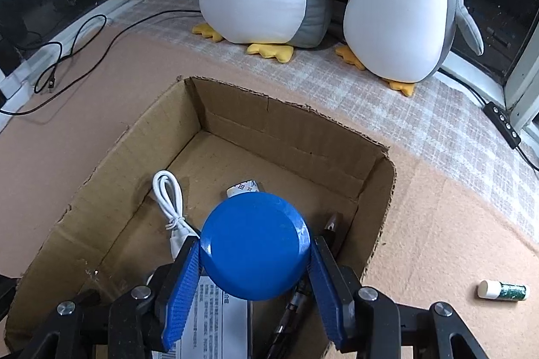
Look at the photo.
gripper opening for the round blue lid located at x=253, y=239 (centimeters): 5
